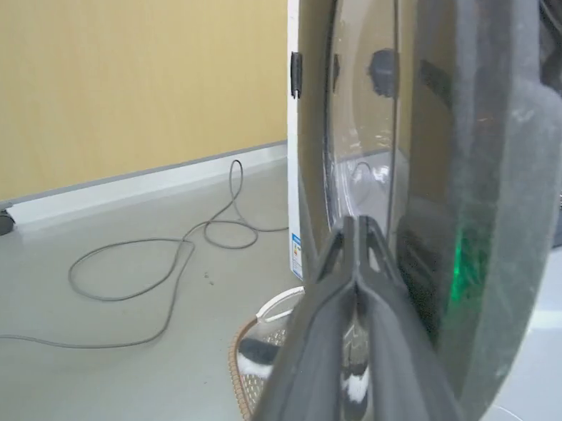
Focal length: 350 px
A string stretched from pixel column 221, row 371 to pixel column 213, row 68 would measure 81.5 cm.
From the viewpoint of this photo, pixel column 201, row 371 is 64.6 cm away.
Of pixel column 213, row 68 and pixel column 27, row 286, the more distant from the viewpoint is pixel column 213, row 68.
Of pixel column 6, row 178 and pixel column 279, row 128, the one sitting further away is pixel column 279, row 128.
